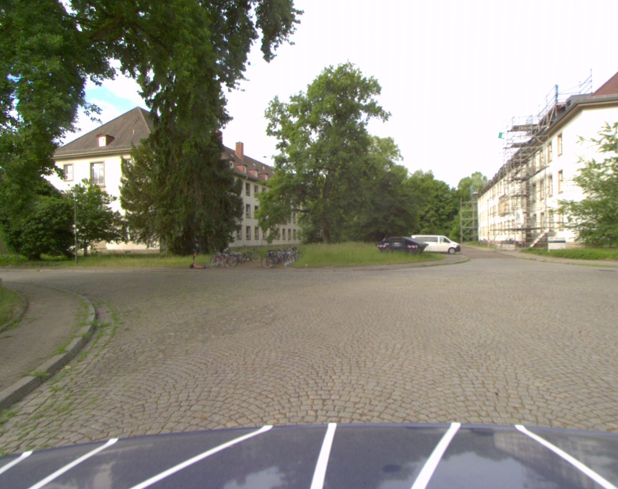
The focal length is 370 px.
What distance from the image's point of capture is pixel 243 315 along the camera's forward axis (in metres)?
8.62

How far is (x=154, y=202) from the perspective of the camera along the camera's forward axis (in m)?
27.9

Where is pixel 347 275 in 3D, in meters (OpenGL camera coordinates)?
(1.78, -1.37, -16.27)

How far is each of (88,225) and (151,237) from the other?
537cm

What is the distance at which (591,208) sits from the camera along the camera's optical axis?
89.3 feet

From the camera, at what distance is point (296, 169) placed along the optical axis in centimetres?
4566

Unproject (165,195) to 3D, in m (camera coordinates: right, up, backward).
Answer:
(-10.55, 3.63, -27.92)

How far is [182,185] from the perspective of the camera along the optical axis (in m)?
28.4

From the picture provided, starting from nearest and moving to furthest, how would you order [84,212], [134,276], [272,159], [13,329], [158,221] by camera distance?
1. [13,329]
2. [134,276]
3. [158,221]
4. [84,212]
5. [272,159]

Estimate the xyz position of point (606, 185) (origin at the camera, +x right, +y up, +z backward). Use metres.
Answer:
(19.78, 3.89, -22.84)

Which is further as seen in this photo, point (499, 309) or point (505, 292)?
point (505, 292)

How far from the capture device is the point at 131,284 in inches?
632

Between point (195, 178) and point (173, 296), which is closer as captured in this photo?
point (173, 296)

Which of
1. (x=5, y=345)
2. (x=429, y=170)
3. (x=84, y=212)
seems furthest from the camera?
(x=429, y=170)

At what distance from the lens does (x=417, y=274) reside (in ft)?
51.0

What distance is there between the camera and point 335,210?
40.8m

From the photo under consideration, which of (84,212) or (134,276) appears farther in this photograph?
(84,212)

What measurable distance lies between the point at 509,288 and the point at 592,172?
17721 millimetres

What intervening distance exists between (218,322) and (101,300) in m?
6.24

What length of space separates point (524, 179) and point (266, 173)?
1672 inches

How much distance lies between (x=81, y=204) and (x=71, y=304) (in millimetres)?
22980

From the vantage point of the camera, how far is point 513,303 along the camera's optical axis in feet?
28.0

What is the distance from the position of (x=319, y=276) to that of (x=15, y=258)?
26.5 meters
